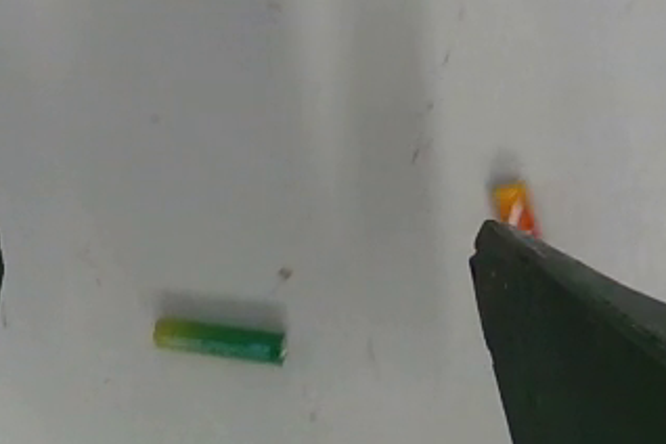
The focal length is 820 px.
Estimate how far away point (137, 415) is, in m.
0.281
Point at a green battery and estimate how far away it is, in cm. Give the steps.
Position in the image: (174, 334)
Edges: (153, 331), (286, 349)
Apparent size = √((286 − 153)² + (349 − 331)²) = 134 px
True size ≈ 4.6 cm
Distance = focal length × true size ÷ apparent size = 820 × 4.6 ÷ 134 = 28.1 cm
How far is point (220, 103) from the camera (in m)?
0.272
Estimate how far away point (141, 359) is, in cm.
28.1
